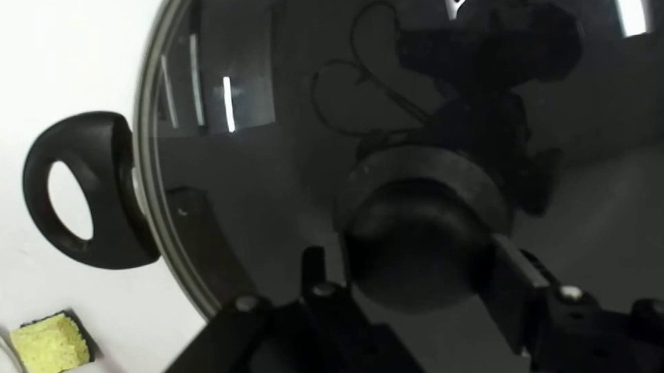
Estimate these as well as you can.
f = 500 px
Is it more than 80mm from the camera to the black knob @ (417,255)? Yes or no? Answer: Yes.
Checking: how far is point (155,294) from my camera right now? Answer: 391mm.
what is distance of point (35,153) to the camera Answer: 236mm.
Range to point (63,229)? Answer: 255mm.
How much distance separates the camera from point (83,60)? Answer: 336mm.
